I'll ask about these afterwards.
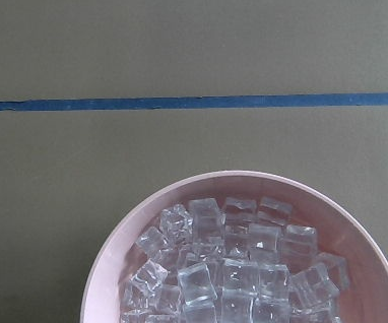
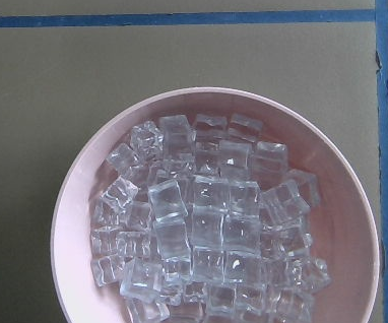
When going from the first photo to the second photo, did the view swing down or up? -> down
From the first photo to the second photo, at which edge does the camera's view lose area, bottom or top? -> top
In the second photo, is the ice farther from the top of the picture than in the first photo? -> no
